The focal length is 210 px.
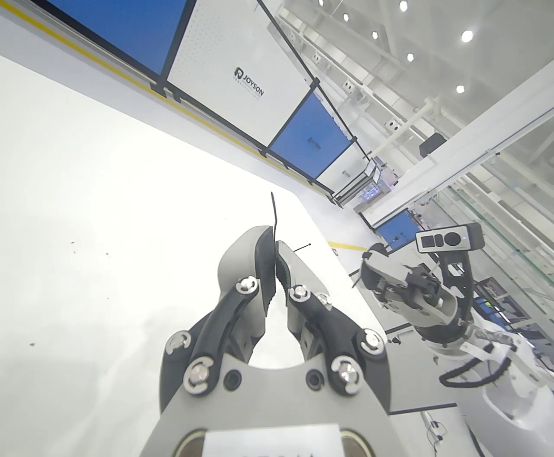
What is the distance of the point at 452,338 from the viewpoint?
0.753ft

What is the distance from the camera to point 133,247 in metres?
0.23

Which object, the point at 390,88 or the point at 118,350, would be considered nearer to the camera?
the point at 118,350

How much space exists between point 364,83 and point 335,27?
1.50 m

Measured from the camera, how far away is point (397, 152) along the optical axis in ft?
12.56

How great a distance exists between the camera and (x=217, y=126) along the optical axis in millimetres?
2208

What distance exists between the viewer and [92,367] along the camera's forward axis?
151 mm

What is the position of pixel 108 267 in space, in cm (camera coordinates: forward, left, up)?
(20.0, 17.1, -2.7)

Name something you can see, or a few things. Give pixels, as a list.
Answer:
- black zip tie strap [273,212]

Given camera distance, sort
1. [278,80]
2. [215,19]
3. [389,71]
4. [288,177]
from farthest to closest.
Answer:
[389,71], [288,177], [278,80], [215,19]

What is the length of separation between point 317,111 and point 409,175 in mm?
2139

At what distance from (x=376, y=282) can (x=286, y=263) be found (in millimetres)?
178

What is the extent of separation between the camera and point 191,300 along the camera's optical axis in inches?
9.44

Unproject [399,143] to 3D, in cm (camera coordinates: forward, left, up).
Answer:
(380.2, -246.4, 191.8)

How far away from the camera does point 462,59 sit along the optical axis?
9.182 feet

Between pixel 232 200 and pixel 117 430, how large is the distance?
0.38 meters

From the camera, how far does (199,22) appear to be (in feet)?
4.94

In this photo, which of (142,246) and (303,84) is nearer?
(142,246)
